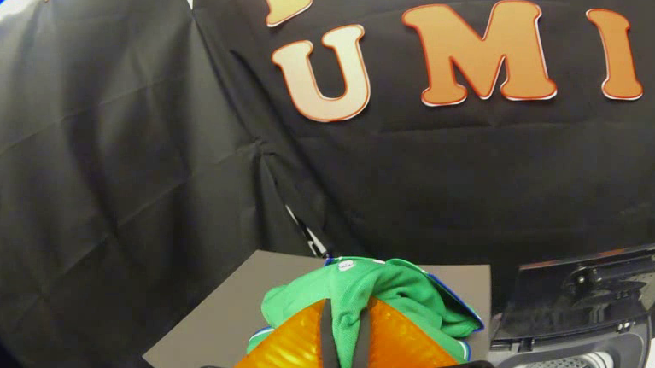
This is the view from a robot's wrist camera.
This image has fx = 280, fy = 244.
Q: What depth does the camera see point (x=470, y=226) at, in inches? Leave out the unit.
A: 31.5
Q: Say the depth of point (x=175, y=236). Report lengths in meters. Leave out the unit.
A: 0.716
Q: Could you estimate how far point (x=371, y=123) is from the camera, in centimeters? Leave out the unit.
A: 78.2
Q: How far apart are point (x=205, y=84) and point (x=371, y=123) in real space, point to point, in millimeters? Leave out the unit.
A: 558
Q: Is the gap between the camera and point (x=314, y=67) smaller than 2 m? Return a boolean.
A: True
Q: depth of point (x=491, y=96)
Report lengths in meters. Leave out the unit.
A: 0.586
